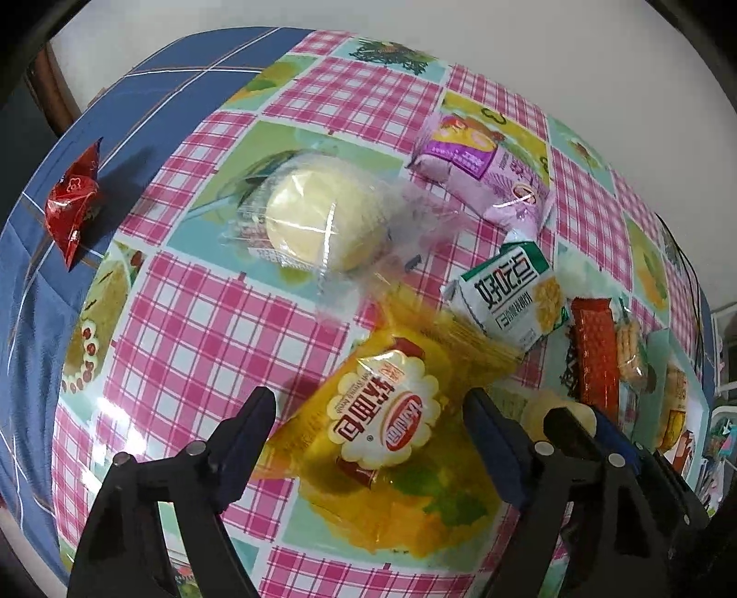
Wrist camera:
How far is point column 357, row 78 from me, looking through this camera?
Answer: about 0.188 m
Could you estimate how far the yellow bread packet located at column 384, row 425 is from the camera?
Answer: about 0.099 m
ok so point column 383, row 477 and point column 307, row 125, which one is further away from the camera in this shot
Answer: point column 307, row 125
